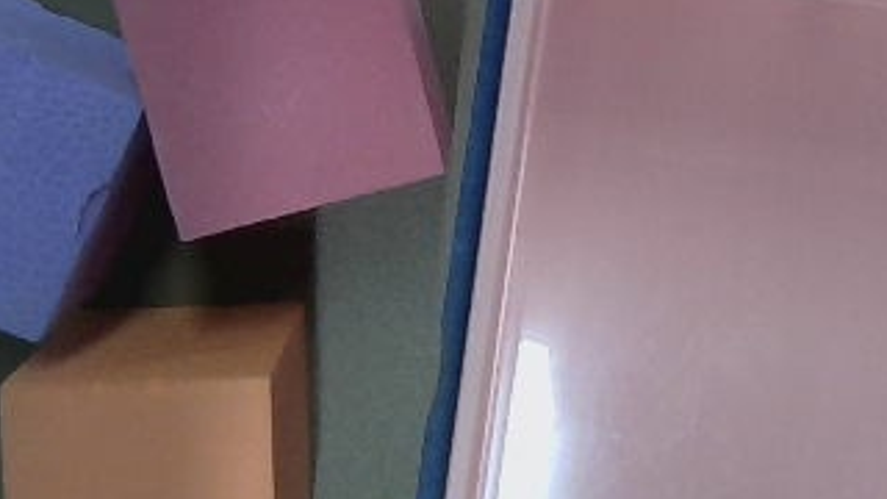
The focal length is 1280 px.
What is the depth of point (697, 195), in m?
0.34
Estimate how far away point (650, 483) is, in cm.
35.4
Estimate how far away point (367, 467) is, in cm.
35.0
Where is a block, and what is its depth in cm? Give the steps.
Position in the image: (281, 56)
Edges: (149, 108), (426, 38)
Size in pixels = sqrt((426 - 149)^2 + (108 - 38)^2) = 286 px
Physical size: about 6.2 cm
Distance = focal length * physical size / size in pixels = 1280 * 6.2 / 286 = 27.7 cm
